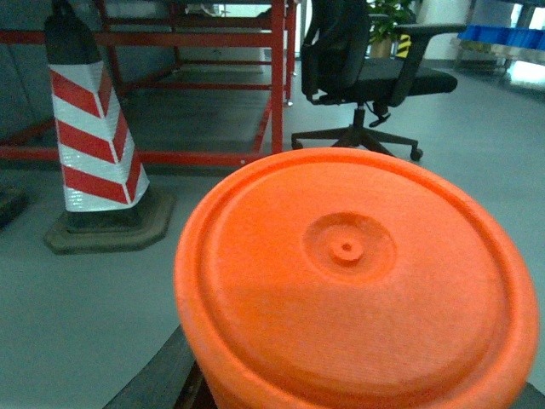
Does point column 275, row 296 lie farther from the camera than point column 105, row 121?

Nope

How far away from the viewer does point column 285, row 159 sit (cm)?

6.9

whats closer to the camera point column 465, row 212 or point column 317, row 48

point column 465, row 212

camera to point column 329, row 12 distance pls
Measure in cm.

128.3

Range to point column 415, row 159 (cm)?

169.8

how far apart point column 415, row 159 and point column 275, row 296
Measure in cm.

179.2

